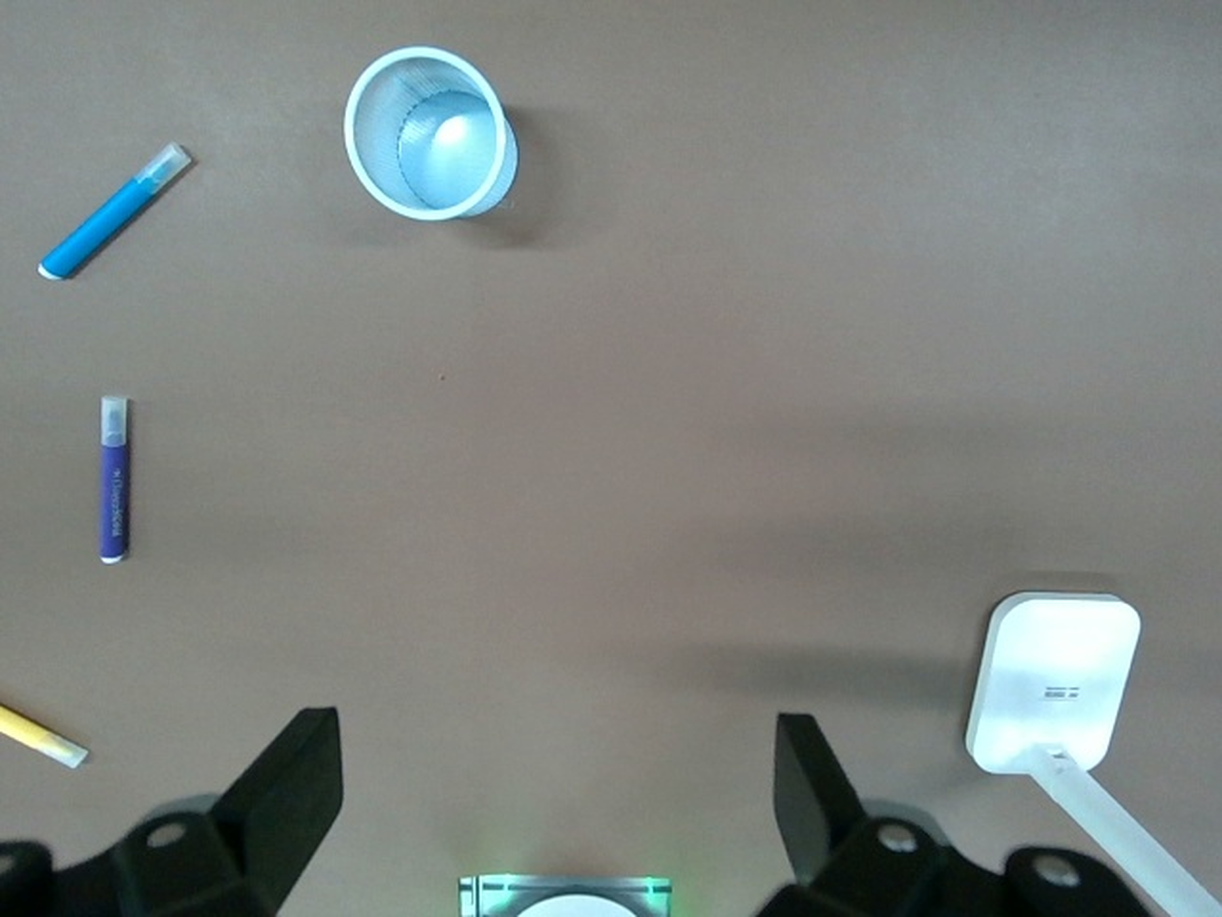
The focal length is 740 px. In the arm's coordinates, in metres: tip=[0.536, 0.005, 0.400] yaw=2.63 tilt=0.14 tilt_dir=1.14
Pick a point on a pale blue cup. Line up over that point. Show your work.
Pale blue cup: pixel (426, 134)
Going straight down, the gripper lands at: (588, 407)
Gap right in the picture ≈ -0.103 m
Gap up in the picture ≈ 0.188 m
Picture right, in the arm's axes = (cos(yaw), sin(yaw)) = (cos(2.63), sin(2.63)) = (-0.872, 0.490)
Picture up, in the arm's axes = (-sin(yaw), cos(yaw)) = (-0.490, -0.872)
Move = gap right · picture right + gap up · picture up = -0.103 · (-0.872, 0.490) + 0.188 · (-0.490, -0.872) = (-0.002, -0.214) m
New position = tip + move = (0.536, 0.005) + (-0.002, -0.214) = (0.534, -0.209) m
Length of the move = √((-0.002)² + (-0.214)²) = 0.214 m
Lined up already (within 0.02 m)? 0.214 ≥ 0.02, so no
